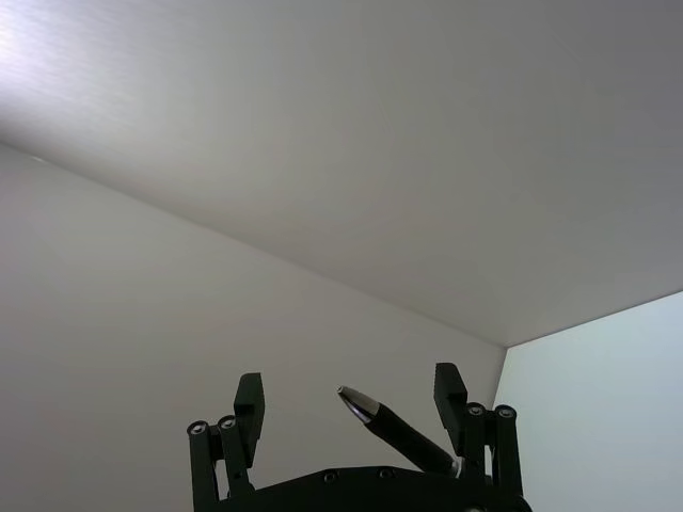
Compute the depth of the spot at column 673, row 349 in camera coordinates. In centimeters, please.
roughly 43.9 centimeters

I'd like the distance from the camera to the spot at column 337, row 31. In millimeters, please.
roughly 337 millimeters

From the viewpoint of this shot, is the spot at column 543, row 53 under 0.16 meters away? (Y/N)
N

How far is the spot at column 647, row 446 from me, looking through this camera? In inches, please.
roughly 17.0 inches

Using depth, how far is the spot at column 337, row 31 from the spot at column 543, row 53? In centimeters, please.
roughly 15.6 centimeters

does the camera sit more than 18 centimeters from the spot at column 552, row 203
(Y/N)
Y

